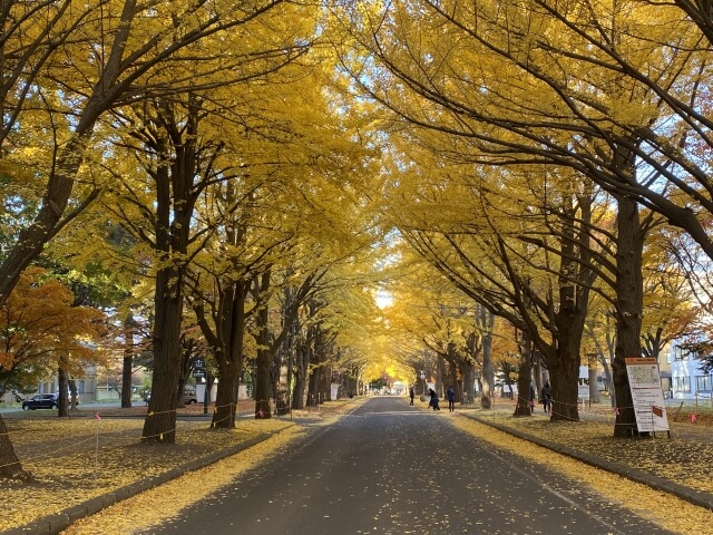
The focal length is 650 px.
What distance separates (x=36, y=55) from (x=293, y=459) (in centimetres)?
909

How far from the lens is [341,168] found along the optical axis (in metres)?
11.5

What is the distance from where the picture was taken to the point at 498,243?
17797 millimetres

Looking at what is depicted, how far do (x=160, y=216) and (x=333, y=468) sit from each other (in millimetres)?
6892

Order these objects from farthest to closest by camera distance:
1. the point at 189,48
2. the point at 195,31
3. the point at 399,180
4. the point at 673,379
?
1. the point at 673,379
2. the point at 399,180
3. the point at 189,48
4. the point at 195,31

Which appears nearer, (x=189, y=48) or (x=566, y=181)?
(x=189, y=48)

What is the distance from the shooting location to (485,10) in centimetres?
877

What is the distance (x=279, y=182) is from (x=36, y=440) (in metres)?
10.0

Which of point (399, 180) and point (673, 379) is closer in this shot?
point (399, 180)

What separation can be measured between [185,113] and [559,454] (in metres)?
10.7

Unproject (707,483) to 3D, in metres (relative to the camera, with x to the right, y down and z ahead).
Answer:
(4.83, 2.96, 8.88)

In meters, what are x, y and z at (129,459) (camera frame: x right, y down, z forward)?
(-4.17, 3.53, 11.88)

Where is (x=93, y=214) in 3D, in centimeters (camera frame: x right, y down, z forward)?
(-600, -121, 1473)

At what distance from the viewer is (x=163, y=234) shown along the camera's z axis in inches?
580

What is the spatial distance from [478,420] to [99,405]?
44411 millimetres

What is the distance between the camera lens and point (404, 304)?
136ft

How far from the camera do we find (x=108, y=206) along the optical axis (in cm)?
1370

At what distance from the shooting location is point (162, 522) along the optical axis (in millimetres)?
7355

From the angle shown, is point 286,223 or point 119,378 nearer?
point 286,223

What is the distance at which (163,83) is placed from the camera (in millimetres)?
9859

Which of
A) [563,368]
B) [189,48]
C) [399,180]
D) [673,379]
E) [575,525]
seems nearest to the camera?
[575,525]

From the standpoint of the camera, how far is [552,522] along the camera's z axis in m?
7.13

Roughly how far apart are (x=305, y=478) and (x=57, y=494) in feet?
13.0
